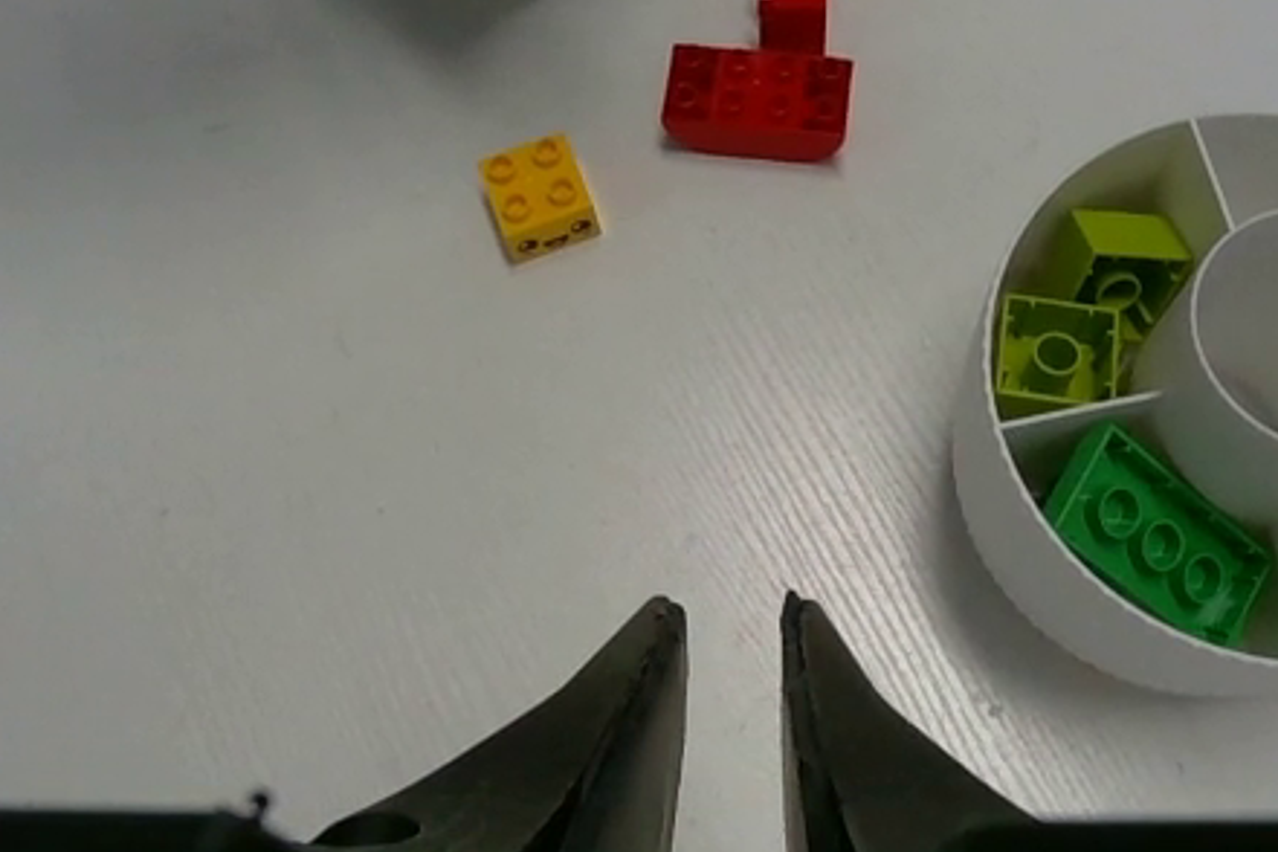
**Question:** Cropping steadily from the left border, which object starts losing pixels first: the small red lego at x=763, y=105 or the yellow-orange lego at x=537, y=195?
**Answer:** the yellow-orange lego

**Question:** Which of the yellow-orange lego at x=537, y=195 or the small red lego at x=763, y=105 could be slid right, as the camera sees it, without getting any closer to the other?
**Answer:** the small red lego

